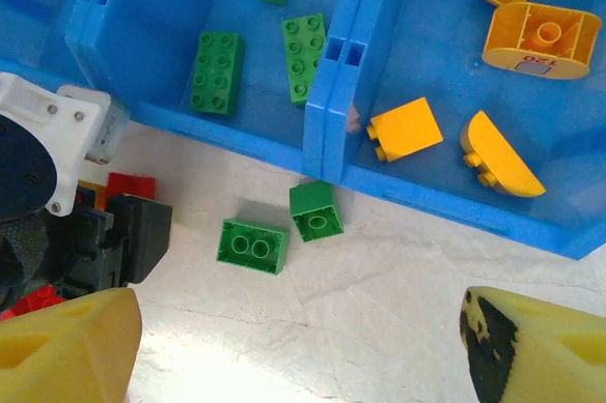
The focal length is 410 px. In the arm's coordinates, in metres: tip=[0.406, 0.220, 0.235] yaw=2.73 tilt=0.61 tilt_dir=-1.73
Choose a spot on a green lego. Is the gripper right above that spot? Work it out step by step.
Green lego: at (218, 66)
Where the gripper would land: (348, 238)
Error right in the image ≈ -0.096 m
Error up in the image ≈ 0.132 m
Image right, in the arm's axes = (cos(yaw), sin(yaw)) = (cos(2.73), sin(2.73)) = (-0.916, 0.400)
Image up, in the arm's axes = (-sin(yaw), cos(yaw)) = (-0.400, -0.916)
Move = error right × image right + error up × image up = -0.096 × (-0.916, 0.400) + 0.132 × (-0.400, -0.916) = (0.035, -0.159) m
New position = tip + move = (0.406, 0.220) + (0.035, -0.159) = (0.441, 0.061) m
Distance to move = √(0.035² + (-0.159)²) = 0.163 m
Lined up (within 0.02 m)? 0.163 ≥ 0.02, so no
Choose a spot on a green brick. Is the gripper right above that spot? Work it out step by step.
Green brick: at (314, 213)
Where the gripper would land: (348, 238)
Error right in the image ≈ -0.022 m
Error up in the image ≈ 0.019 m
Image right, in the arm's axes = (cos(yaw), sin(yaw)) = (cos(2.73), sin(2.73)) = (-0.916, 0.400)
Image up, in the arm's axes = (-sin(yaw), cos(yaw)) = (-0.400, -0.916)
Move = error right × image right + error up × image up = -0.022 × (-0.916, 0.400) + 0.019 × (-0.400, -0.916) = (0.013, -0.026) m
New position = tip + move = (0.406, 0.220) + (0.013, -0.026) = (0.419, 0.194) m
Distance to move = √(0.013² + (-0.026)²) = 0.029 m
Lined up (within 0.02 m)? 0.029 ≥ 0.02, so no
